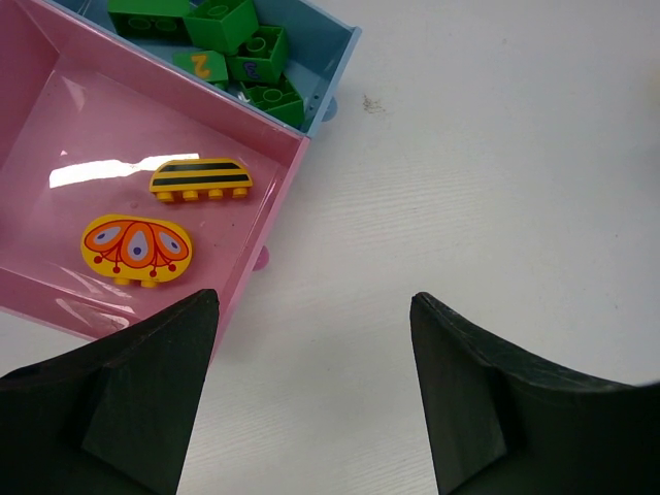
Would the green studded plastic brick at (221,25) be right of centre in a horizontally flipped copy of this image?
yes
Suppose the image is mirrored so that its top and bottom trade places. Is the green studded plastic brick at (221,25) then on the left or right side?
left
